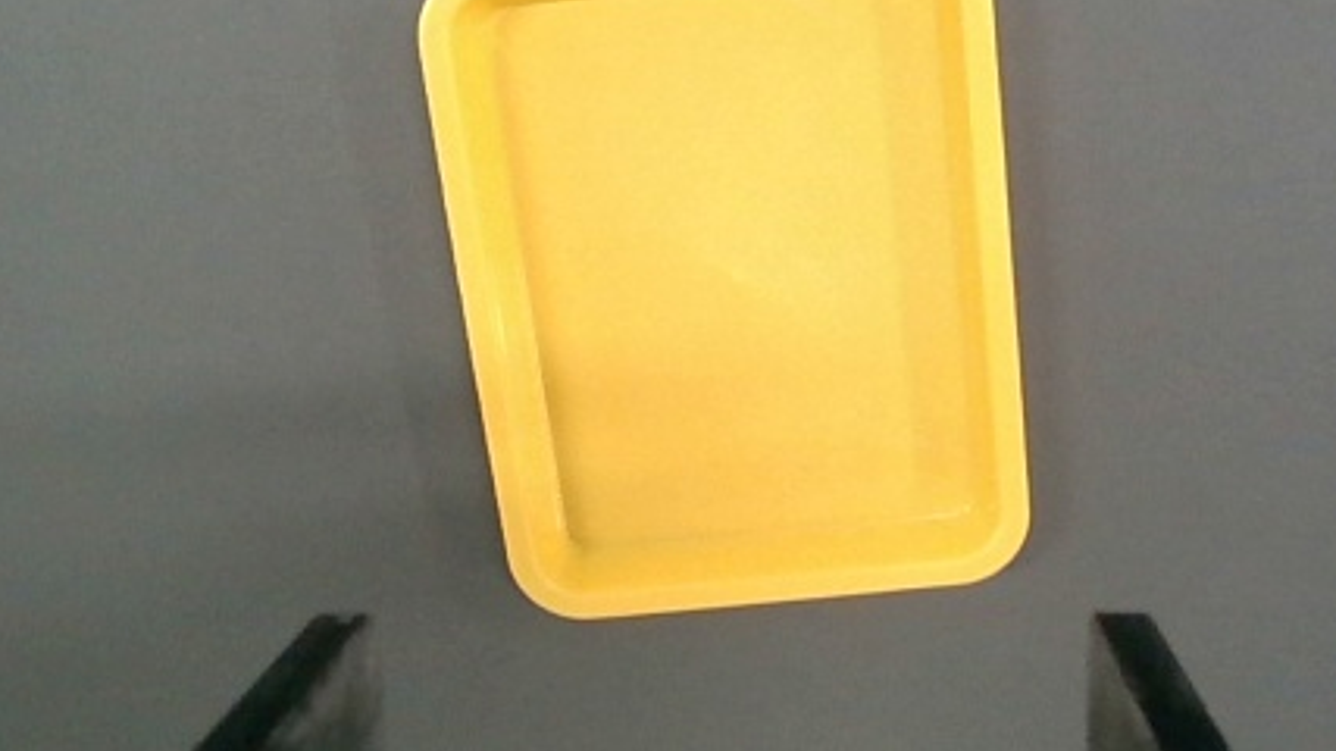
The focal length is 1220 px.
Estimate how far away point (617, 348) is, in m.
0.62
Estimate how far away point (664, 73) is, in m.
0.59
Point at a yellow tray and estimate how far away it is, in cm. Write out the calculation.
Location: (724, 145)
Endpoints: (464, 295), (1009, 240)
Size in pixels = sqrt((1009 - 464)^2 + (295 - 240)^2) = 548 px
Actual size ≈ 26.3 cm
Distance = focal length * actual size / size in pixels = 1220 * 26.3 / 548 = 58.6 cm
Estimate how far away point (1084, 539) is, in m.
0.64
